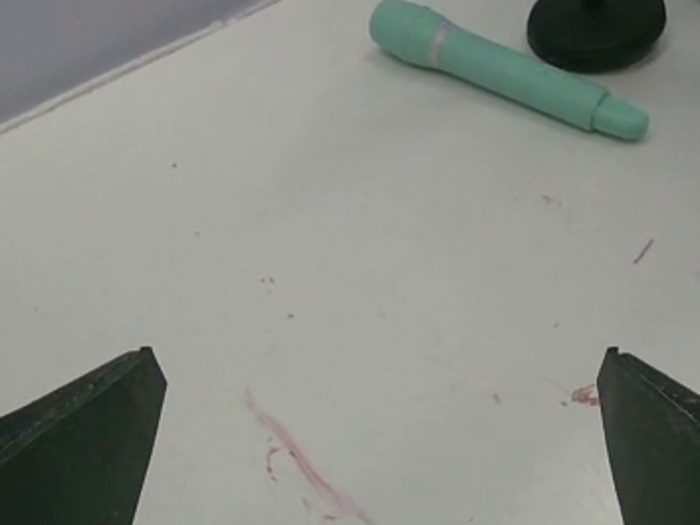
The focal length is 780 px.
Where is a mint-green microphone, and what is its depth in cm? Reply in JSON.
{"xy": [409, 30], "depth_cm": 60.5}
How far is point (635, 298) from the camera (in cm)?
47.5
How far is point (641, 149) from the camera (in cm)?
55.5
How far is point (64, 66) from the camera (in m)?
0.647
